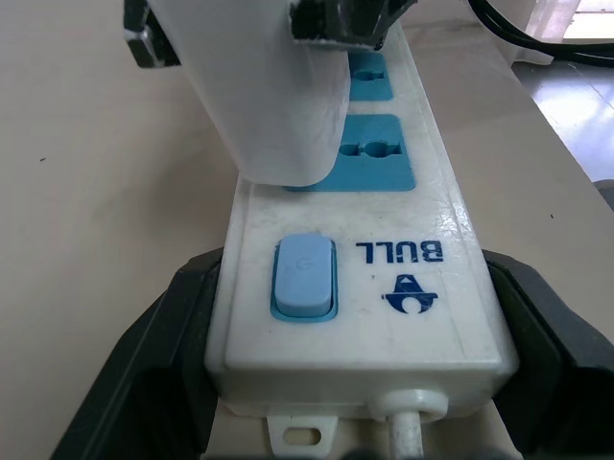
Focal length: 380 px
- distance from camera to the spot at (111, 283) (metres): 0.11
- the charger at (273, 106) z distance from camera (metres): 0.06
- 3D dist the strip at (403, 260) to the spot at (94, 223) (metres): 0.10
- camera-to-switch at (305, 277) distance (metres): 0.07
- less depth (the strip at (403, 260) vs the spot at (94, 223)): strip at (403, 260)
